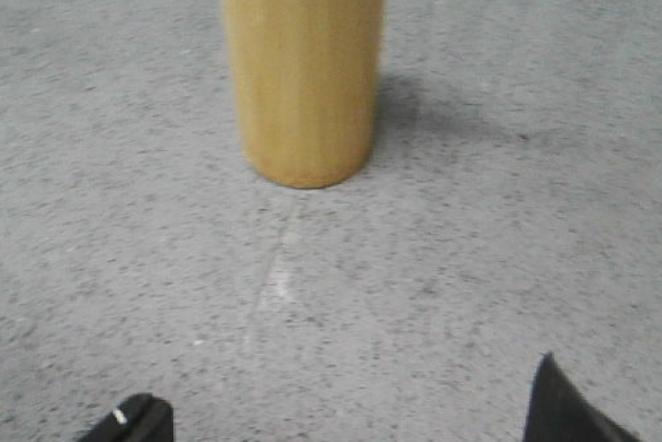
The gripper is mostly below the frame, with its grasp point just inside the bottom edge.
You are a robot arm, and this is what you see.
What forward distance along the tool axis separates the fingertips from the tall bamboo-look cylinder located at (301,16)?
203 millimeters

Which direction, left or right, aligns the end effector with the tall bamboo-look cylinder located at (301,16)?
left

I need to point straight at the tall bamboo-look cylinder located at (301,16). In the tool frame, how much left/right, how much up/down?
left 18 millimeters and up 70 millimeters

